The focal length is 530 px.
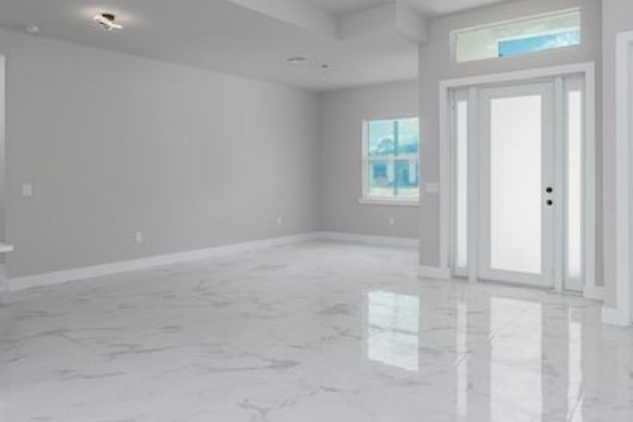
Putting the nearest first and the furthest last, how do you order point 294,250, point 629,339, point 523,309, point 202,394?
1. point 202,394
2. point 629,339
3. point 523,309
4. point 294,250

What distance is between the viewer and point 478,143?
5.69 metres

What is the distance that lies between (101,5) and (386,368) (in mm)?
3924

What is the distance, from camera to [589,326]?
409cm

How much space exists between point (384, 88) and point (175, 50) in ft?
12.1

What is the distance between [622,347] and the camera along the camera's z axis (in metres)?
3.59

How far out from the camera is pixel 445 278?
5.90 meters

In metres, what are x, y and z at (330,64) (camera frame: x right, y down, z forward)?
(0.19, -2.02, 7.10)

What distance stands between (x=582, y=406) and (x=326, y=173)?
23.6 feet

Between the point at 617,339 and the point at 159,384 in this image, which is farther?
the point at 617,339

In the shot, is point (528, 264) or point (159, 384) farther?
point (528, 264)

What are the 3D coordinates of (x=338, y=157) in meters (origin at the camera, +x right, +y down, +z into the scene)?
(0.40, -0.98, 9.41)

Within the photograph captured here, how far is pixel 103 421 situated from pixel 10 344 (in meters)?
1.67

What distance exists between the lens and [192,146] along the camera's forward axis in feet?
24.4

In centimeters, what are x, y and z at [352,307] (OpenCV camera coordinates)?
(33, 86, 479)

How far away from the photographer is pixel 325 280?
5.98 metres

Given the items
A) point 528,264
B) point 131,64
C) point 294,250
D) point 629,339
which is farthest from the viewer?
point 294,250

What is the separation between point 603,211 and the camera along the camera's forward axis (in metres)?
4.31

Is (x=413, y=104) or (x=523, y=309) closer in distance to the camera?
(x=523, y=309)

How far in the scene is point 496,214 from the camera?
18.5 ft

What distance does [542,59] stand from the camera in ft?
16.7

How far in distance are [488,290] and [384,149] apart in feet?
13.4

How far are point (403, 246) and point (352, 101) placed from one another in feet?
8.79
